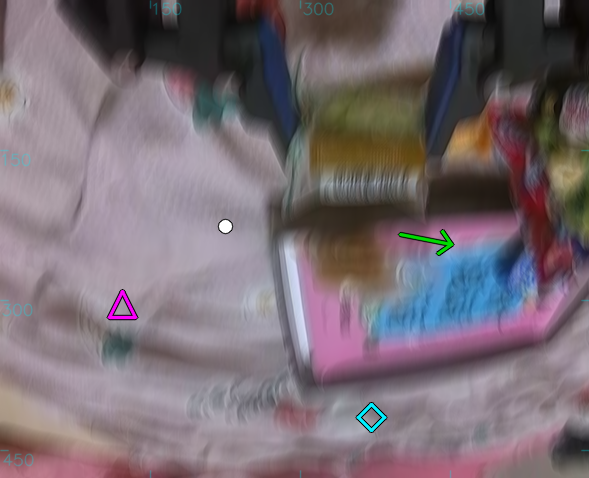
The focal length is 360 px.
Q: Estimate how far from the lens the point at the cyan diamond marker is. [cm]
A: around 42.6 centimetres
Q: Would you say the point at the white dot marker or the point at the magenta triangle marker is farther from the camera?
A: the point at the magenta triangle marker
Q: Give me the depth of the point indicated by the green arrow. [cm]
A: around 24.5 centimetres
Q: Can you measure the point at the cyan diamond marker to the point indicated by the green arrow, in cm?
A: around 29.9 centimetres
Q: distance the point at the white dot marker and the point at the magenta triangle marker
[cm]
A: around 13.1 centimetres
